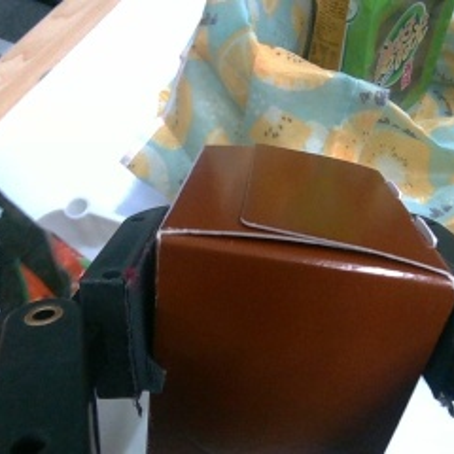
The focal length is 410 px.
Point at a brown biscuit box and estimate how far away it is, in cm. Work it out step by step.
Pixel: (309, 284)
Edges: (157, 296), (450, 309)
Size in pixels = sqrt((450 - 157)^2 + (309 - 296)^2) = 293 px
Physical size: about 5.2 cm
Distance from the camera = focal length * physical size / size in pixels = 410 * 5.2 / 293 = 7.3 cm
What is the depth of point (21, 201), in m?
0.301
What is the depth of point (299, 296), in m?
0.072
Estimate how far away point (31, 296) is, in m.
0.162
